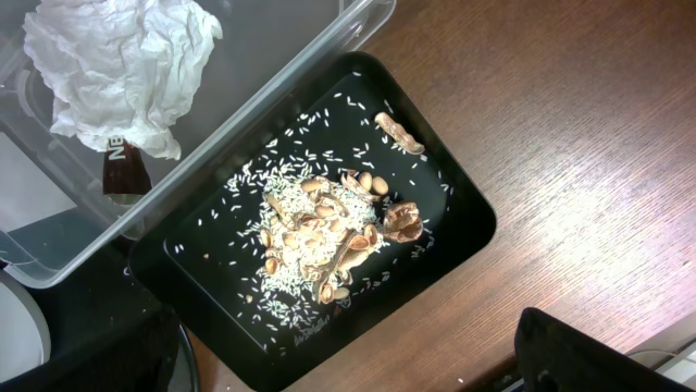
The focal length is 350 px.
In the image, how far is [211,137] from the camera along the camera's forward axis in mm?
213

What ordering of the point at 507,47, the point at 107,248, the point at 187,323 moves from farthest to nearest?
the point at 107,248 → the point at 187,323 → the point at 507,47

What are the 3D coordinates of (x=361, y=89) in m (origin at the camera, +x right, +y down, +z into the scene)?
(0.014, -0.089, 0.299)

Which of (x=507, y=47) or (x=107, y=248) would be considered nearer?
(x=507, y=47)

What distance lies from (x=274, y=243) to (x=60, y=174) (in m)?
0.198

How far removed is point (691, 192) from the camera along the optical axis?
0.311 m

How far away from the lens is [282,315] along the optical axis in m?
0.351

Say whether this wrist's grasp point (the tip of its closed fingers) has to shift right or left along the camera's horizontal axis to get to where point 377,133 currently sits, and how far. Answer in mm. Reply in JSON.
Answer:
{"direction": "right", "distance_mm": 29}

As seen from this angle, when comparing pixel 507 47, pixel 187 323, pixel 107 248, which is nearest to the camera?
pixel 507 47

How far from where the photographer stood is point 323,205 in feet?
1.045

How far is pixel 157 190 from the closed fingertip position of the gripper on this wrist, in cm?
17.6

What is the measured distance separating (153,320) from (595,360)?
94mm

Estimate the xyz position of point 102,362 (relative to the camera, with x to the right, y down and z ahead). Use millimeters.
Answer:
(-46, 32, 67)

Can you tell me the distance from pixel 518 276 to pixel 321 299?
7.48 inches

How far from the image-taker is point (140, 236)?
32.0 cm

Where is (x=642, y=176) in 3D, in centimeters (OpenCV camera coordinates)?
(26.4, -1.6, 31.0)

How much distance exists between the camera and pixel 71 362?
63mm

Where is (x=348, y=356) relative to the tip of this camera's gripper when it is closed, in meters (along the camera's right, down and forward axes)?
(0.004, 0.132, 0.268)

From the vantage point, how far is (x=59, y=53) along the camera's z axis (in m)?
0.239

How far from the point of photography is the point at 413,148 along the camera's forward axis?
1.004ft

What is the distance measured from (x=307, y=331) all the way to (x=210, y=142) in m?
0.224

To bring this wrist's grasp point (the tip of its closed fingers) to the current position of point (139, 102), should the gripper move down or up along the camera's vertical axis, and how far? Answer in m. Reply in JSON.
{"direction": "up", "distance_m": 0.098}

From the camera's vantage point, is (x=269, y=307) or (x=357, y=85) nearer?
(x=357, y=85)

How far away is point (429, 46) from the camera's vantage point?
293 millimetres

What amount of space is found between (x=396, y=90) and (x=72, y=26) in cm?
23.1

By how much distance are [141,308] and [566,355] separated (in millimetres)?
383
